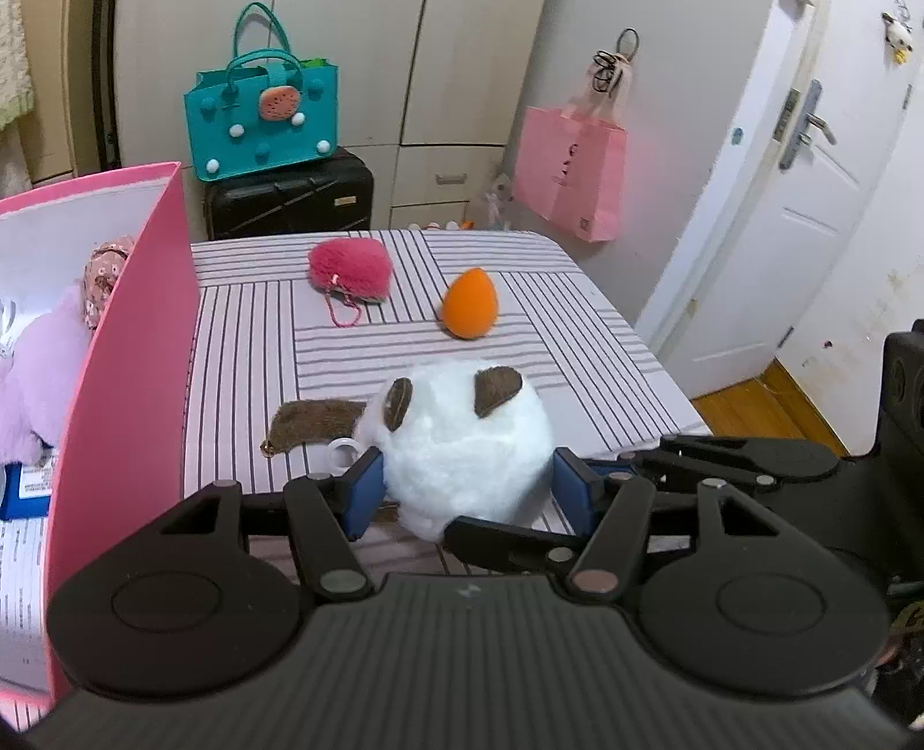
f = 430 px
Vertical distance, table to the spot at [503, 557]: 7.7 centimeters
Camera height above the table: 20.1 centimeters
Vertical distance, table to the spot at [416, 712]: 15.0 centimeters
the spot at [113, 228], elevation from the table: 7.0 centimeters
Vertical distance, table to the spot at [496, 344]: 0.0 centimeters
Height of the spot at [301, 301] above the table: 0.0 centimeters
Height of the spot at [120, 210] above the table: 8.3 centimeters
